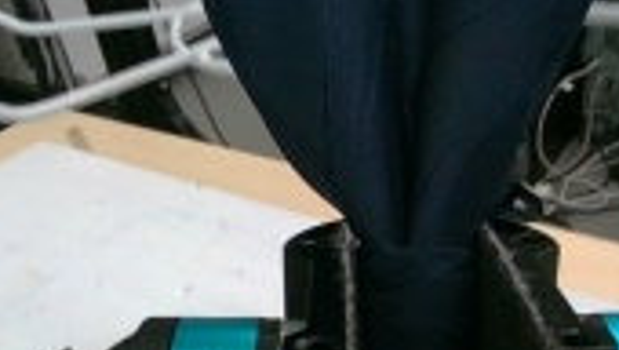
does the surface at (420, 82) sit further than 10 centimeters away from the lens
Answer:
nope
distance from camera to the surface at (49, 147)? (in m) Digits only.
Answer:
0.672
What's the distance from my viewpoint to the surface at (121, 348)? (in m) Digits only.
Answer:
0.406
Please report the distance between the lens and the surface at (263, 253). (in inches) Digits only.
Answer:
19.0
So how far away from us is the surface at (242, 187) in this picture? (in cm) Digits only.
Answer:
58.4
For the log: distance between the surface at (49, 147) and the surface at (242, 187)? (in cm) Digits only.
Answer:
19.2
